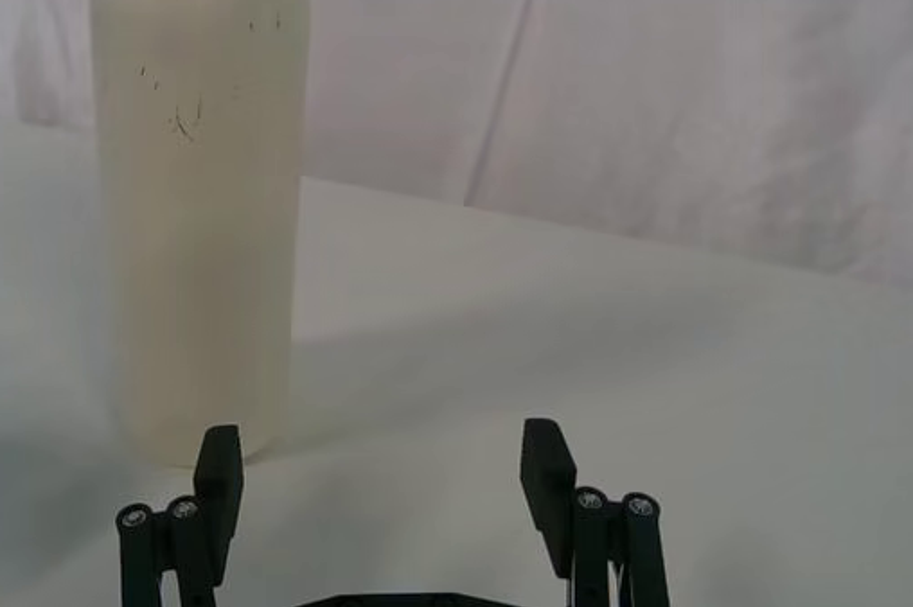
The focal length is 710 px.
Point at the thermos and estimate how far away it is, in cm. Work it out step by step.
Pixel: (202, 133)
Edges: (96, 120), (302, 120)
Size in pixels = 302 - 96 = 206 px
Physical size ≈ 6.3 cm
Depth = focal length * physical size / size in pixels = 710 * 6.3 / 206 = 21.7 cm
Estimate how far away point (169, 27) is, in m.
0.191
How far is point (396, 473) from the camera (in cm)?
26.4
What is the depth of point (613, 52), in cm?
49.4
